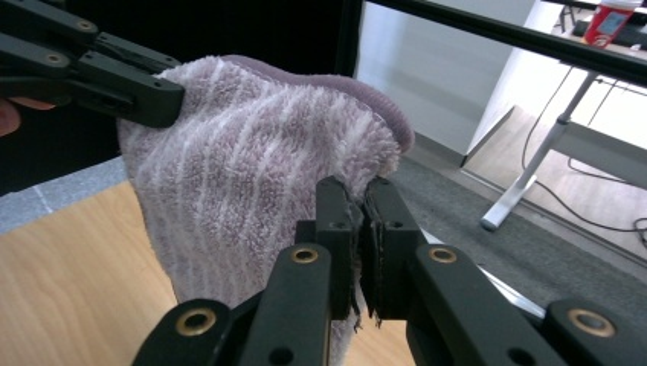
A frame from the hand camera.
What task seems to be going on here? Two grippers seem to be handling a cloth, perhaps to fold it or pass it over.
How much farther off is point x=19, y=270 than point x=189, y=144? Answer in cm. 25.3cm
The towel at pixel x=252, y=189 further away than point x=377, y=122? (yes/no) Yes
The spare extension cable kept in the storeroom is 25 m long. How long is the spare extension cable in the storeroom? The spare extension cable is 25 m long.
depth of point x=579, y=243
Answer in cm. 138.8cm
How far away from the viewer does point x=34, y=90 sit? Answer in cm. 14.2cm
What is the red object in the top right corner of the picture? A red cup or can
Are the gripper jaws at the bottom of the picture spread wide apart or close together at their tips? Their tips are close together.
